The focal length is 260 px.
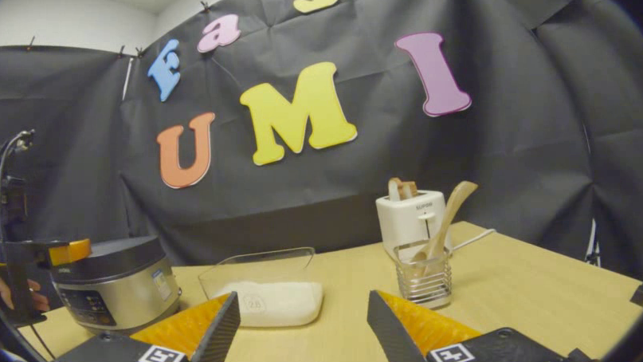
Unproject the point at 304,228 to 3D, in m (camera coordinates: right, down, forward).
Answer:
(-0.051, 0.169, 0.821)

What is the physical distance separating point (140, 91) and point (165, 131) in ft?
1.380

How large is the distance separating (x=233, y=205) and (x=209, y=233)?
0.180 meters

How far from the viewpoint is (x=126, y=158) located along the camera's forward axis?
1.034 metres

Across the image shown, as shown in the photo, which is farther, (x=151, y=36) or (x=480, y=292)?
(x=151, y=36)

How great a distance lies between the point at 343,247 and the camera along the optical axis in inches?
31.60

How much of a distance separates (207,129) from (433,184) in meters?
0.830

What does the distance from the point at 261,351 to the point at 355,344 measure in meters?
0.128

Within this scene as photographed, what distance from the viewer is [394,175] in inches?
29.23

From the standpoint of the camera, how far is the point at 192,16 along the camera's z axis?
104.2cm

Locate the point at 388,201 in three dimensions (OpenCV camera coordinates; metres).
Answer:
(0.160, 0.052, 0.610)

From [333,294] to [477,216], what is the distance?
53.8cm

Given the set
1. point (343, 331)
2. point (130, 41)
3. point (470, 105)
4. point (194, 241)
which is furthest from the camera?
point (130, 41)

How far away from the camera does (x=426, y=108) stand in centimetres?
68.9

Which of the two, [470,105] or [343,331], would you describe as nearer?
[343,331]

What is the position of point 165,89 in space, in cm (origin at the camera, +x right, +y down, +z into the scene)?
(-73.3, -52.1, 103.6)

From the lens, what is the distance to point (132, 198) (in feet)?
3.360

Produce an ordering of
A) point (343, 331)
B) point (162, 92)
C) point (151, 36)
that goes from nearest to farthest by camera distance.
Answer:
point (343, 331) → point (162, 92) → point (151, 36)

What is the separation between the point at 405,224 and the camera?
0.504 m

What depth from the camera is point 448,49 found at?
666 millimetres

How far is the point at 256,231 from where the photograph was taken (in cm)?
86.3

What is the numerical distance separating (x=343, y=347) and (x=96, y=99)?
1571 millimetres

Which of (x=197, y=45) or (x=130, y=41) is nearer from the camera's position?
(x=197, y=45)
